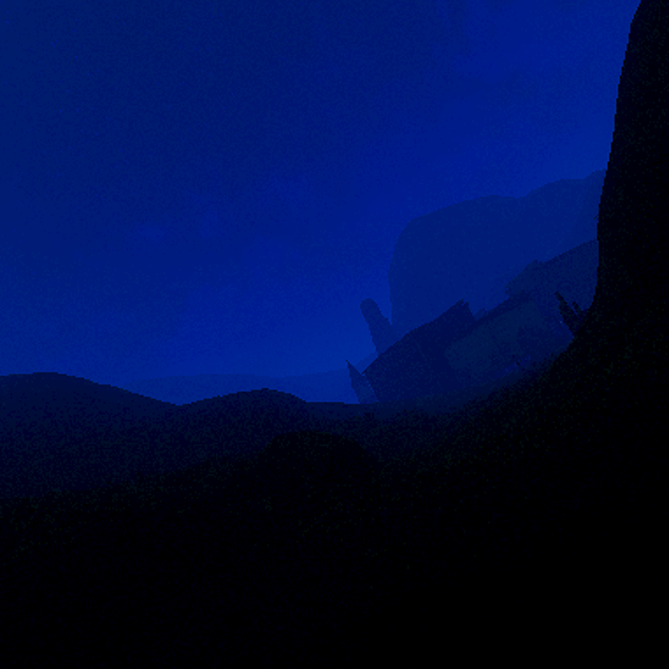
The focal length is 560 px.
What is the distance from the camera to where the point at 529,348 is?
2744 inches

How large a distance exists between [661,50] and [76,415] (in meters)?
44.3

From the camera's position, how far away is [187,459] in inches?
1415

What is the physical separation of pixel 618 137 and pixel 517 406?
10713 millimetres

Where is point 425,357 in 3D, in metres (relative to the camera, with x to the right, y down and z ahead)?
(12.83, 3.15, 77.36)

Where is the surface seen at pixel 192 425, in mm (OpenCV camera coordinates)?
(-9878, 6388, 41512)

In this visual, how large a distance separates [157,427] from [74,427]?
6.11 m

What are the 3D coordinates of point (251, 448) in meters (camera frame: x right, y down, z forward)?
(-4.90, 6.93, 35.60)

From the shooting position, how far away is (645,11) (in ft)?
60.5

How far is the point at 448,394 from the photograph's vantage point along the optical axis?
60527 mm

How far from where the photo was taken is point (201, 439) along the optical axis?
1502 inches

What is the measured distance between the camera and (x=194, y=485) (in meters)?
20.8

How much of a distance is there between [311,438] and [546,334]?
58555mm

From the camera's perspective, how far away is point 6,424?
43806 millimetres

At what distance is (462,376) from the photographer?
7518 centimetres

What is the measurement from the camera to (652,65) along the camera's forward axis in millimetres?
16651
